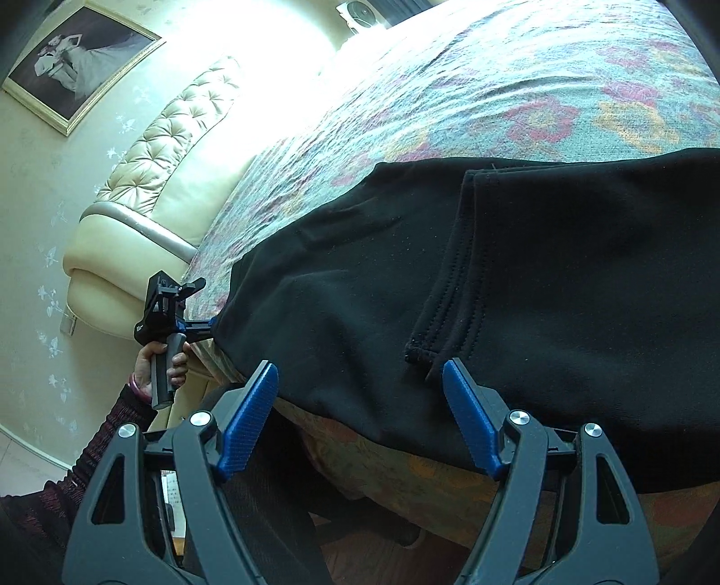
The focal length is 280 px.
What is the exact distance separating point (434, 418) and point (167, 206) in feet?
3.759

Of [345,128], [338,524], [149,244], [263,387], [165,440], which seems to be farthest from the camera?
[149,244]

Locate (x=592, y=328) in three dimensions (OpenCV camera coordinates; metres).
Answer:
(0.103, 0.016, 0.091)

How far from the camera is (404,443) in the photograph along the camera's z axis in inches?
5.02

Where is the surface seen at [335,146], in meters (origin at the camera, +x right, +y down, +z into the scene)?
(-0.048, -0.271, 0.463)

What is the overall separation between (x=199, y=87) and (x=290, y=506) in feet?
5.270

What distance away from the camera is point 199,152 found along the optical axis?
36.33 inches

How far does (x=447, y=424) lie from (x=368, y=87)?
27.23 inches

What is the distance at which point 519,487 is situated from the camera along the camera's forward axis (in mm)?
45

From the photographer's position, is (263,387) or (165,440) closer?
(165,440)

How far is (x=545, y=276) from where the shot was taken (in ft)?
0.388

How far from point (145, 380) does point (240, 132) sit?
114.2cm

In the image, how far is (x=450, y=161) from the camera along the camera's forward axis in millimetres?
192

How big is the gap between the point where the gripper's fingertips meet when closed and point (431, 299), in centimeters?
5.7

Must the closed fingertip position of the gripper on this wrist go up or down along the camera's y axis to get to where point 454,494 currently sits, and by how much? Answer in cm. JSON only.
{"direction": "down", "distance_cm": 7.7}

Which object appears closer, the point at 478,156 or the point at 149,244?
the point at 478,156

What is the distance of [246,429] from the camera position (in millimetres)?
81

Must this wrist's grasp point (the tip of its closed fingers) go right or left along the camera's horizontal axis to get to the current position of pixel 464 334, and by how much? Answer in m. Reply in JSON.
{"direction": "right", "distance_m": 0.051}

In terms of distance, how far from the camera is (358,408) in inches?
6.26

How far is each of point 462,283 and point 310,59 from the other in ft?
5.802

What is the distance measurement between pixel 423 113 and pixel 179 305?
0.434 metres

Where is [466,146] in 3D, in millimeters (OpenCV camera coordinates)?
(102, -140, 226)

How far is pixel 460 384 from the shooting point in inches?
3.78

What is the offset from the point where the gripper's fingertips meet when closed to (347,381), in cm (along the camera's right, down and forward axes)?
(-1.0, 2.3, 4.8)

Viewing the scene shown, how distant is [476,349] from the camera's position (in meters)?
0.128

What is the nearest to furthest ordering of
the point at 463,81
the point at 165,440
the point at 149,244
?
the point at 165,440
the point at 463,81
the point at 149,244

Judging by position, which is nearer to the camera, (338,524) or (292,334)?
(292,334)
